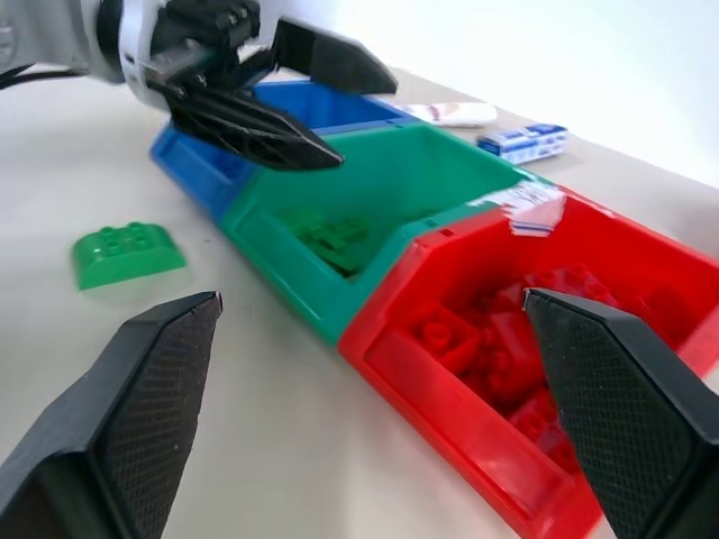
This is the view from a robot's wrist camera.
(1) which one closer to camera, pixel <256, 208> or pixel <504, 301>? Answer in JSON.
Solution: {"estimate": "pixel <504, 301>"}
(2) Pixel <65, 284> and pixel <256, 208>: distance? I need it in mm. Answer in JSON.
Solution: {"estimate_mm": 127}
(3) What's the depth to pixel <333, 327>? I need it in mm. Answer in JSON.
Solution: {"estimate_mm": 221}
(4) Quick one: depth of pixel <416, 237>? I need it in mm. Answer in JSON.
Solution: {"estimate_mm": 210}
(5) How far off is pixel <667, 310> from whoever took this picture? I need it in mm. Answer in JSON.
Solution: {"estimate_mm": 233}
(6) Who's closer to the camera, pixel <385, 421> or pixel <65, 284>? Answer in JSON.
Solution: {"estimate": "pixel <385, 421>"}
